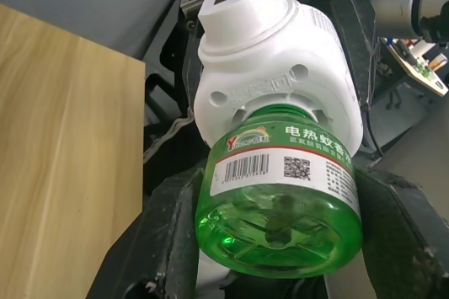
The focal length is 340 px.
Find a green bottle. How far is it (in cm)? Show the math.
Position in the image: (278, 215)
Edges: (200, 191), (355, 191)
Span in pixels = 355 - 200 = 155 px
Physical span ≈ 3.7 cm
Distance from the camera = focal length * physical span / span in pixels = 340 * 3.7 / 155 = 8.1 cm
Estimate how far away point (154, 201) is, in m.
0.074
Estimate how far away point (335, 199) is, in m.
0.074
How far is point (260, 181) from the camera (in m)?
0.073
